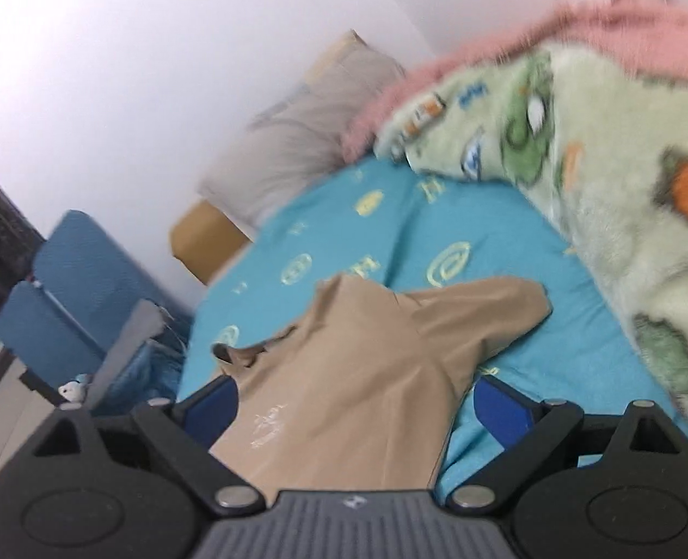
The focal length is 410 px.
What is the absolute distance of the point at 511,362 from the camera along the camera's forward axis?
1.176 ft

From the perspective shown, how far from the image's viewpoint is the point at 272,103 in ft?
4.05

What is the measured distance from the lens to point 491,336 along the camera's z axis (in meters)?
0.38

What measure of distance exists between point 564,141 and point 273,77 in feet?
3.67

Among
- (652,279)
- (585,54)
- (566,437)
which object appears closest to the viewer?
(566,437)

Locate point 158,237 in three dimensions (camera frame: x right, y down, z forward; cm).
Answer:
(-67.7, -15.6, 136.6)

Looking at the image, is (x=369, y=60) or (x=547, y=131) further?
(x=369, y=60)

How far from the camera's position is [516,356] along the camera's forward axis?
360 mm

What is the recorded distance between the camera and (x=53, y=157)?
116.5 centimetres

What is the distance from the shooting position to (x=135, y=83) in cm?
112.4

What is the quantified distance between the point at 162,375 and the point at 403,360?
3.211 feet

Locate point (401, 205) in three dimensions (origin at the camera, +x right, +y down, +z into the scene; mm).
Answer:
(105, -136, 730)

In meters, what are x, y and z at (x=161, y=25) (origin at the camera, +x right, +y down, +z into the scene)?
(-0.614, -0.843, 1.058)

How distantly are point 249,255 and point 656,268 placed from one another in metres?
0.99

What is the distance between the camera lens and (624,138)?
23.8cm

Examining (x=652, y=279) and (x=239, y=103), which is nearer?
(x=652, y=279)

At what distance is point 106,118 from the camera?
1.16m

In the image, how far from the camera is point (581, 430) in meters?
0.08

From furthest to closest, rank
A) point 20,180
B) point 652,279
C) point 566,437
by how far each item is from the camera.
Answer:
point 20,180 → point 652,279 → point 566,437

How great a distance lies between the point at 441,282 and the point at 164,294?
4.068 ft

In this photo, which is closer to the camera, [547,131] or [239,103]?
[547,131]

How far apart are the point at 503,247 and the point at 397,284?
0.545ft

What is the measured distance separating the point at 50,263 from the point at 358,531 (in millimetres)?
1687
